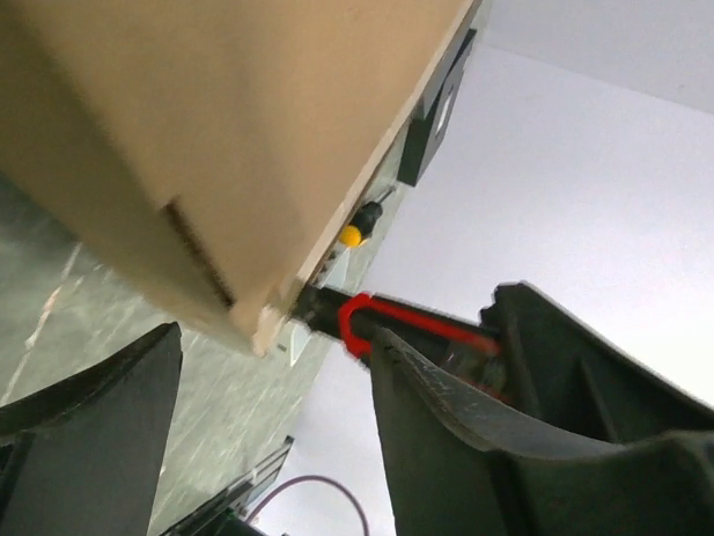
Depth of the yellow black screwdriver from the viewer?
roughly 45.9 centimeters
